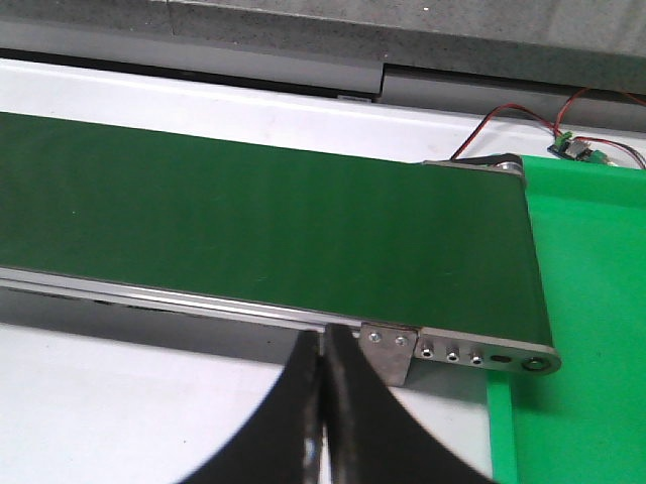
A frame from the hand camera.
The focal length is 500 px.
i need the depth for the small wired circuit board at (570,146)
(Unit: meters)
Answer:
0.500 m
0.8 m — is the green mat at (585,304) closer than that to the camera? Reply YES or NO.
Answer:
YES
